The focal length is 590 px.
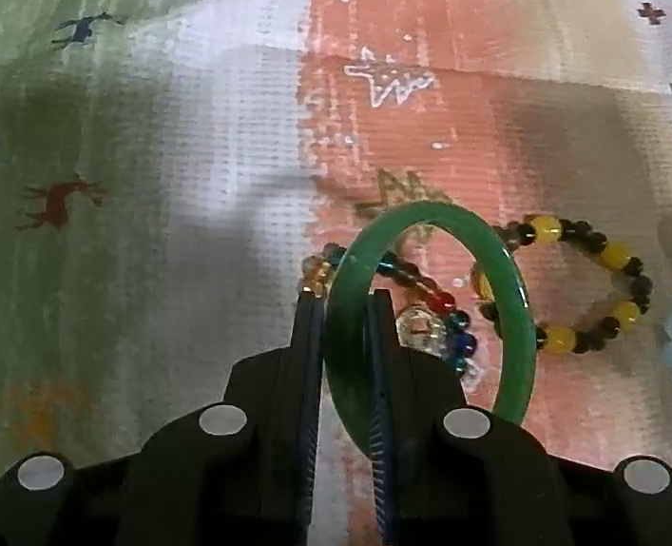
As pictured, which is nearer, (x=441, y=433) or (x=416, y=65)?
(x=441, y=433)

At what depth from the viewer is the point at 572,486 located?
7.6 centimetres

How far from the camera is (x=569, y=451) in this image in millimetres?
216

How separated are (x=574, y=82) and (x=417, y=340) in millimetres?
171

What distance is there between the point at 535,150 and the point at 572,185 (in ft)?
0.081

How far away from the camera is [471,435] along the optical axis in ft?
0.260

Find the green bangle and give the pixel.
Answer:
[513,294]

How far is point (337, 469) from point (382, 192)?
11.3 centimetres

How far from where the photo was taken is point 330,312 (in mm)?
121

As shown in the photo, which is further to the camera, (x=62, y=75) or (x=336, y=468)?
(x=62, y=75)

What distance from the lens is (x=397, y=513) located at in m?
0.072

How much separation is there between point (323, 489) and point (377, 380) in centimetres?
11.4

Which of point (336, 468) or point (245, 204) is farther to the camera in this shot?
point (245, 204)

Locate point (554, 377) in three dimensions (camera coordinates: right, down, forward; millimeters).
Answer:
(89, 45, 226)

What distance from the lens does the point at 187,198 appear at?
0.222 meters

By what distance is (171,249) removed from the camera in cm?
21.5

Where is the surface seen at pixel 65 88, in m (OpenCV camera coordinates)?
(-0.116, -0.074, 0.220)

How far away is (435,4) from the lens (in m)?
0.282
